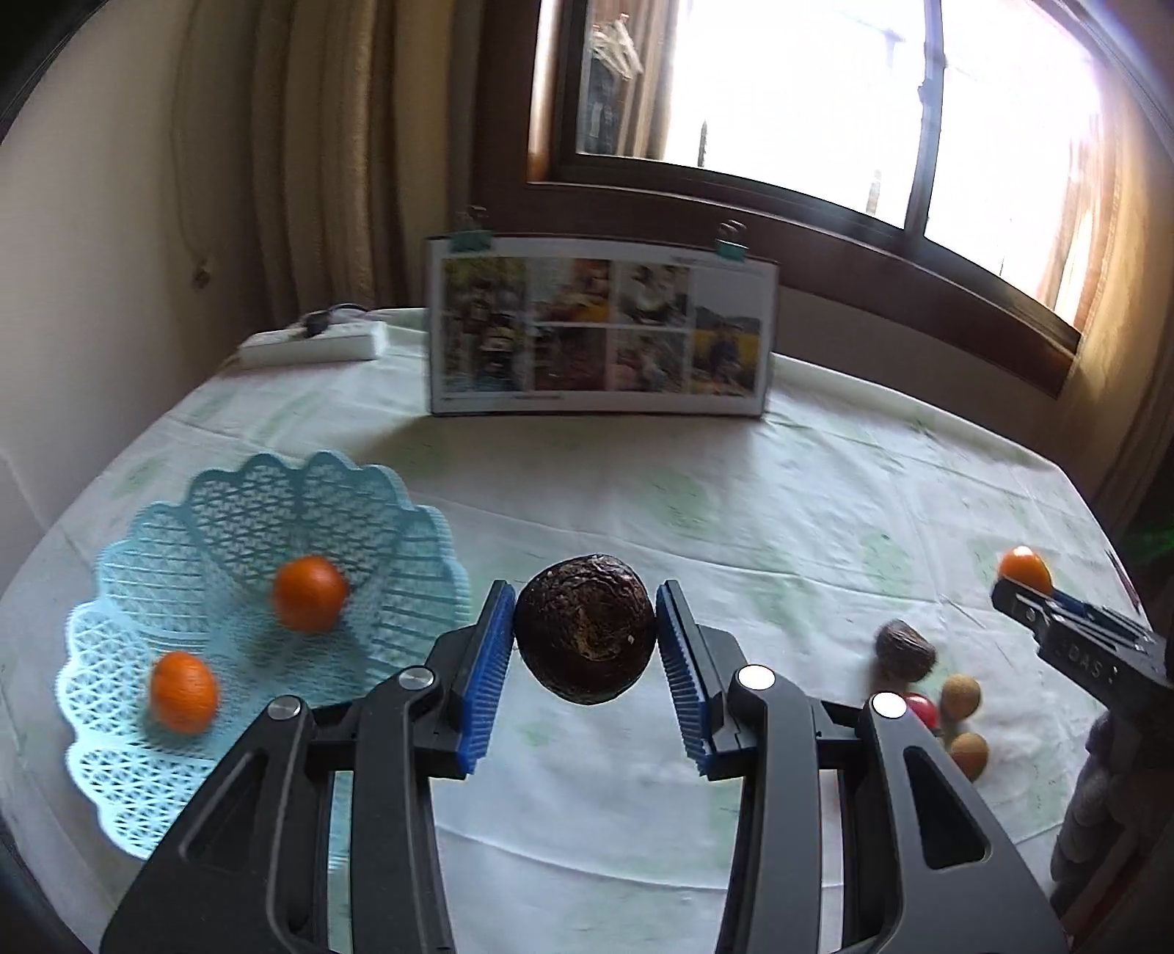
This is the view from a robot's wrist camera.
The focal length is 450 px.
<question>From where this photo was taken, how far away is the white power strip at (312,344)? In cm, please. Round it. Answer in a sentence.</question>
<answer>In camera coordinates, the white power strip at (312,344) has a depth of 41 centimetres.</answer>
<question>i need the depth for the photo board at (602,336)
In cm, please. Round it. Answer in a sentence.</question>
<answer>The camera is separated from the photo board at (602,336) by 34 centimetres.</answer>
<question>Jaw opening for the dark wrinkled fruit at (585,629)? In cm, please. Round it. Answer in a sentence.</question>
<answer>Side to side, the width of the dark wrinkled fruit at (585,629) is about 3 centimetres.</answer>
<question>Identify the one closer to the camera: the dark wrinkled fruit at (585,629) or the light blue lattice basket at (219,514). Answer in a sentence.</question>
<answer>Between the dark wrinkled fruit at (585,629) and the light blue lattice basket at (219,514), the lens is nearest to the dark wrinkled fruit.</answer>
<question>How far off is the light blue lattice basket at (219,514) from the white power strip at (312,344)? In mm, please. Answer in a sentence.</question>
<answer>The straight-line distance between the white power strip at (312,344) and the light blue lattice basket at (219,514) is 285 millimetres.</answer>
